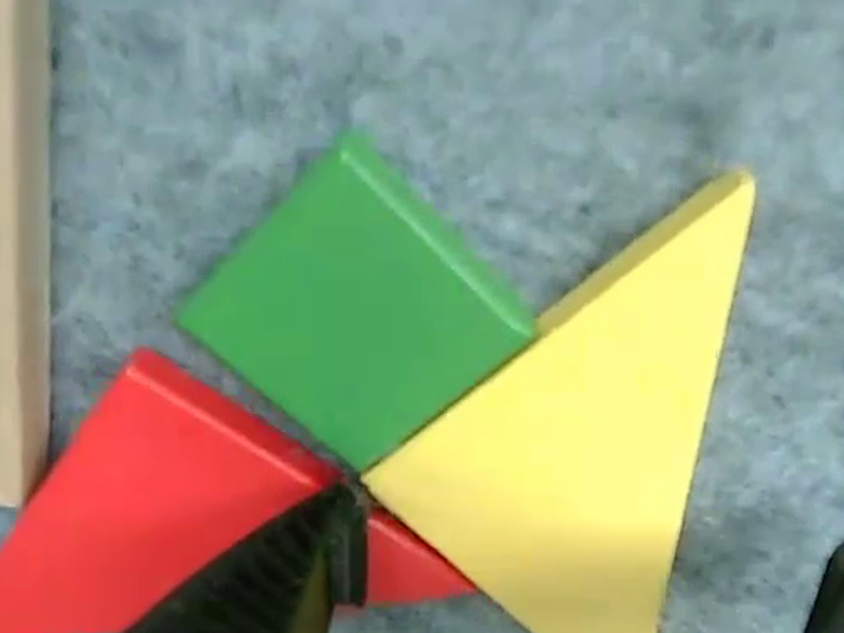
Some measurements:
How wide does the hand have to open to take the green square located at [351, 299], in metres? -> 0.035m
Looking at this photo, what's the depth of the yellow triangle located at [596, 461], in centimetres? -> 10.9cm
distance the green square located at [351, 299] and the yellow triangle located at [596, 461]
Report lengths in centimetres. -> 4.2cm
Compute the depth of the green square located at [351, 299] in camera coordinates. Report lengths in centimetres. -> 9.8cm
